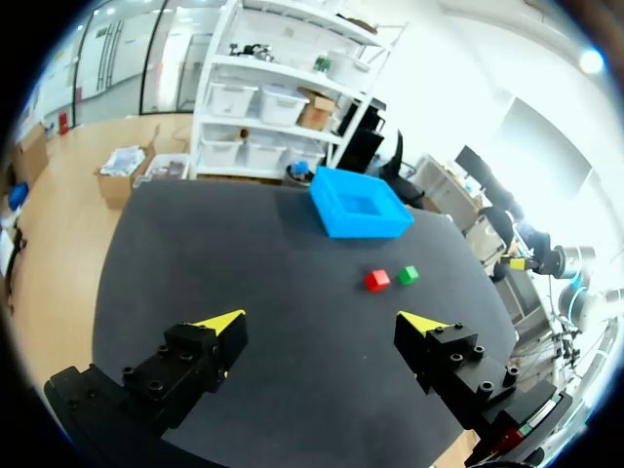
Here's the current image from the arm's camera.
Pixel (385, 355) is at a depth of 0.290 meters.
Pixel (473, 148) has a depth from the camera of 2.498 meters.
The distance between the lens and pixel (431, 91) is 1.767 meters.
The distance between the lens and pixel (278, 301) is 0.285 meters.
